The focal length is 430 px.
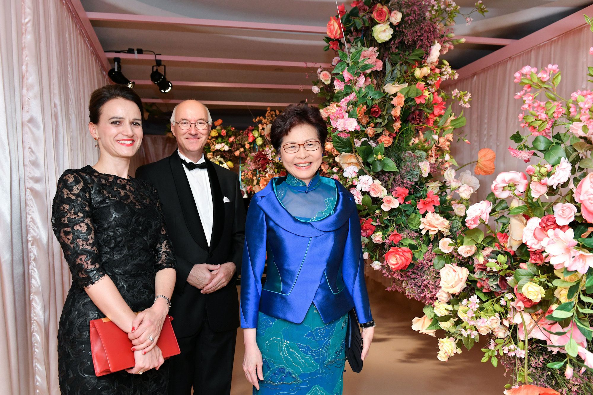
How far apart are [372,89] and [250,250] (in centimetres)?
116

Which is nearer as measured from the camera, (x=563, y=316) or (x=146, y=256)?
(x=563, y=316)

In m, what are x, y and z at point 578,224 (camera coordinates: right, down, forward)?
(0.88, 0.08, 1.34)

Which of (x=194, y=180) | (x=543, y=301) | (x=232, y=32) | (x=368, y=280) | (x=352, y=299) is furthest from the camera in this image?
(x=368, y=280)

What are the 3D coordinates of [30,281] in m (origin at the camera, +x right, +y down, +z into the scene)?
(-1.33, 0.42, 2.15)

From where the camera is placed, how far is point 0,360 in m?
1.69

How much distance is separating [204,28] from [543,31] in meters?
3.24

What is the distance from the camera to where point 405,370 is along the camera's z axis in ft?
11.0

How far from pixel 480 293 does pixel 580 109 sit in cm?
87

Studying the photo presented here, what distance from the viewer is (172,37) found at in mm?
4570

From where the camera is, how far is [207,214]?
2.21 m

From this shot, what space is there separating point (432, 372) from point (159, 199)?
102 inches

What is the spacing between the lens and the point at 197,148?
7.19ft

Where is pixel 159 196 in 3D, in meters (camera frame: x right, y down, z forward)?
(-0.68, -0.01, 2.12)

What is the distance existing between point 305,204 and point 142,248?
25.1 inches

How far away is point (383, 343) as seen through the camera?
3984 mm

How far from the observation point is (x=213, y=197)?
7.29 feet

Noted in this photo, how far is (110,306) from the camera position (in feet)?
4.68

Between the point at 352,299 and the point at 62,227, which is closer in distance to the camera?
the point at 62,227

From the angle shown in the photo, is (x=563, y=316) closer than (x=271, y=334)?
Yes

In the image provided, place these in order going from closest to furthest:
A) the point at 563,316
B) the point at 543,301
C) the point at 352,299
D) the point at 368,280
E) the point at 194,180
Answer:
the point at 563,316
the point at 543,301
the point at 352,299
the point at 194,180
the point at 368,280

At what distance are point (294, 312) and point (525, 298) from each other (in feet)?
2.74

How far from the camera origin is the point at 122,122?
5.34 ft
